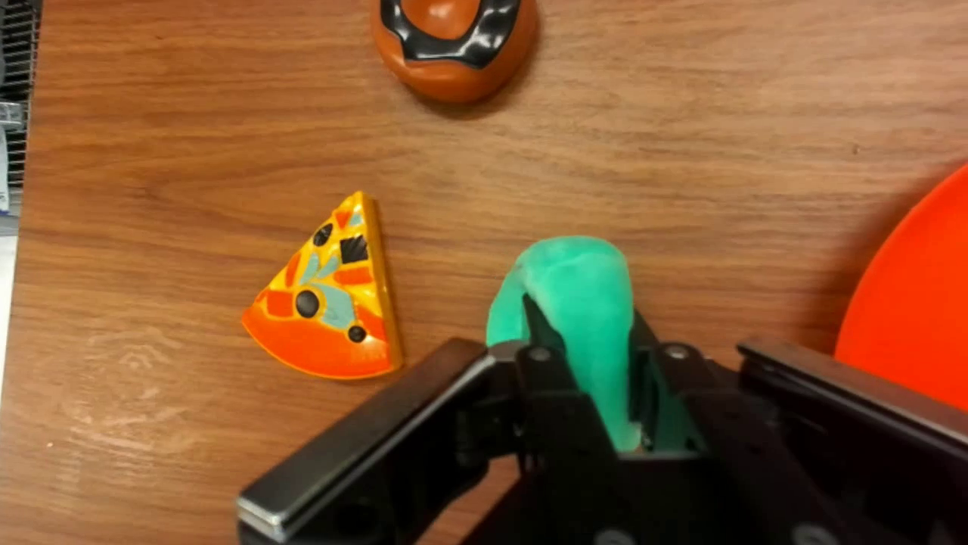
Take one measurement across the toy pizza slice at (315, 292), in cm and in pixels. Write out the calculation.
Actual span ≈ 5.7 cm
Edges: (251, 304), (387, 280)
Span in the image = √((387 - 251)² + (304 - 280)²) = 138 px
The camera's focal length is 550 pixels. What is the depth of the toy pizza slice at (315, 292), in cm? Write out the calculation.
Distance from the camera = focal length · actual span / span in the image = 550 · 5.7 / 138 = 22.7 cm
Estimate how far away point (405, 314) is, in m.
0.225
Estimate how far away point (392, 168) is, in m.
0.230
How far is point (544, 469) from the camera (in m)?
0.084
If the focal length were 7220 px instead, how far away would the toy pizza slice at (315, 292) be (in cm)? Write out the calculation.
Distance from the camera = focal length · actual span / span in the image = 7220 · 5.7 / 138 = 298.2 cm
